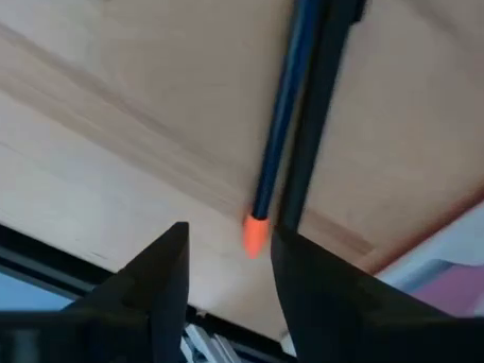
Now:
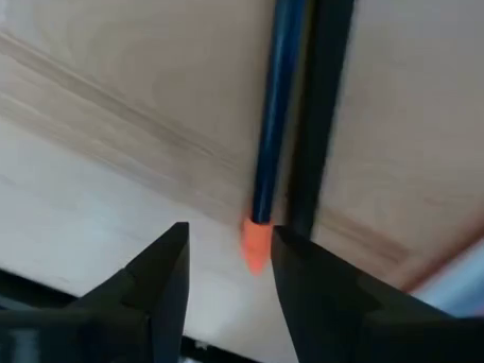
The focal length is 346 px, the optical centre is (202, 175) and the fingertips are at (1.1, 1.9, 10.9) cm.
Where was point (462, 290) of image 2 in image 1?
[408, 277]
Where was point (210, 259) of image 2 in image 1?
[212, 243]
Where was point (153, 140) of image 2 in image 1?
[173, 147]
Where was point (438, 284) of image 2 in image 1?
[391, 272]
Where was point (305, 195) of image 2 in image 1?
[294, 199]
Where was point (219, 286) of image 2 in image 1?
[219, 264]
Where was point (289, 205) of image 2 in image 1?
[281, 206]
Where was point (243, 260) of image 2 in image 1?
[243, 247]
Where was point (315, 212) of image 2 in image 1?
[302, 212]
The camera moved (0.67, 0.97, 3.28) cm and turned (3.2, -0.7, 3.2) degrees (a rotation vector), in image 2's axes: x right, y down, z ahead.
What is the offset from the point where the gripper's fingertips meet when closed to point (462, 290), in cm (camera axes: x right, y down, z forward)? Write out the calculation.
Match in image 1: (408, 277)
Lens distortion: small
Without the rotation = (408, 277) rotated by (-3.2, 0.7, -3.2) degrees = (424, 287)
Shift in x = 424 − 462 = -38 px
Pixels from centre = 424 − 202 = 222 px
Depth = (focal length × move right − pixels from centre × move ahead) / shift = (346 × 0.67 − 222 × 3.28) / (-38) = (231.82 − 728.16) / (-38) = -496.34 / (-38) = 13.1 cm
Right of the camera ≈ 10.0 cm
Down from the camera ≈ 4.4 cm
Offset = (right, down, depth) − fingertips = (10.0, 4.4, 13.1) − (1.1, 1.9, 10.9) = (8.9, 2.5, 2.2) cm
Between the fingers? no
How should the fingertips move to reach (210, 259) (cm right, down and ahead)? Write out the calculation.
Match in image 1: (212, 243)
Lens distortion: small
Without the rotation = (212, 243) rotated by (-3.2, 0.7, -3.2) degrees = (221, 263)
Shift in x = 221 − 210 = 11 px
Pixels from centre = 221 − 202 = 19 px
Depth = (focal length × move right − pixels from centre × move ahead) / shift = (346 × 0.67 − 19 × 3.28) / 11 = (231.82 − 62.32) / 11 = 169.5 / 11 = 15.4 cm
Right of the camera = (x − centre x) × depth / focal length = (210 − 202) × 15.4 / 346 = 0.4 cm
Down from the camera = (y − centre y) × depth / focal length = (259 − 175) × 15.4 / 346 = 3.7 cm
Offset = (right, down, depth) − fingertips = (0.4, 3.7, 15.4) − (1.1, 1.9, 10.9) = (-0.7, 1.8, 4.5) cm
Between the fingers? no
